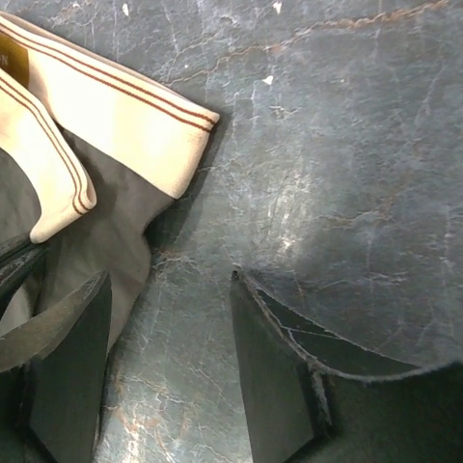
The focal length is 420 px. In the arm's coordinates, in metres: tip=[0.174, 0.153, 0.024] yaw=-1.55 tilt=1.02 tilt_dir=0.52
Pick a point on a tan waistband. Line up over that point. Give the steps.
Tan waistband: pixel (25, 82)
Where the gripper would land: (200, 273)
Error right in the picture ≈ -0.094 m
Error up in the picture ≈ 0.088 m
Picture right, in the arm's axes = (cos(yaw), sin(yaw)) = (cos(-1.55), sin(-1.55)) = (0.021, -1.000)
Picture up, in the arm's axes = (-sin(yaw), cos(yaw)) = (1.000, 0.021)
Move = error right × picture right + error up × picture up = -0.094 × (0.021, -1.000) + 0.088 × (1.000, 0.021) = (0.086, 0.096) m
Goal = tip + move = (0.174, 0.153) + (0.086, 0.096) = (0.260, 0.249) m
Length of the move = √(0.086² + 0.096²) = 0.129 m
Already lined up (within 0.02 m)? 0.129 ≥ 0.02, so no
